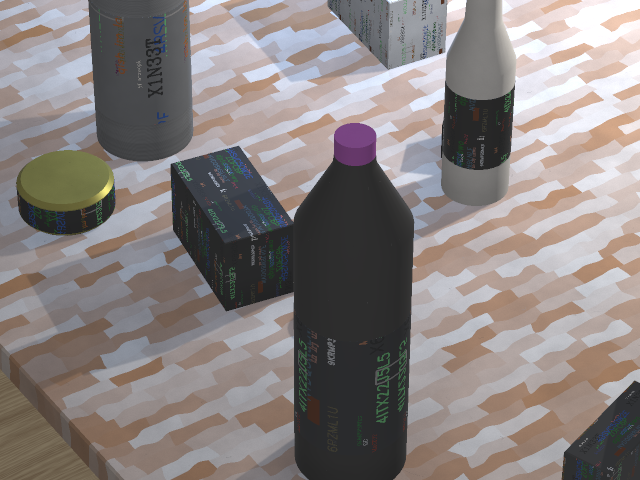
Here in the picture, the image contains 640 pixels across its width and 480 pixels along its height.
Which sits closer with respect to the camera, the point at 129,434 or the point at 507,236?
the point at 129,434

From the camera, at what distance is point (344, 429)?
6.388ft

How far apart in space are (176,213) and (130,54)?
0.484ft

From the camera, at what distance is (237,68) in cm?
243.0

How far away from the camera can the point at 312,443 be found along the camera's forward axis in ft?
6.469

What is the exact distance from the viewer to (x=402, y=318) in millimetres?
1903

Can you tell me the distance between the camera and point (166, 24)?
223.3 centimetres

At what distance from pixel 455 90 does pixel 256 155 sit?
218 millimetres

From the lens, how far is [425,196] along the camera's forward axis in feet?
7.475

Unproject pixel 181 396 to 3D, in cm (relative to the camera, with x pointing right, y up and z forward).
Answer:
(-11.1, -12.6, 207.4)

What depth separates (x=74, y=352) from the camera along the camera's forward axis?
2115 mm

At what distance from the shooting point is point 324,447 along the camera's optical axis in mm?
1965

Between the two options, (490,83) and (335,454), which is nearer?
(335,454)

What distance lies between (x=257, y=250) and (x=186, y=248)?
0.350 ft

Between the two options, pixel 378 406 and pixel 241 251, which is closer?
pixel 378 406

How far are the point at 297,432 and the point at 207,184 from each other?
0.278m

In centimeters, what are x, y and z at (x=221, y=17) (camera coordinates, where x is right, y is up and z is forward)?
(-9.5, 21.6, 249.6)
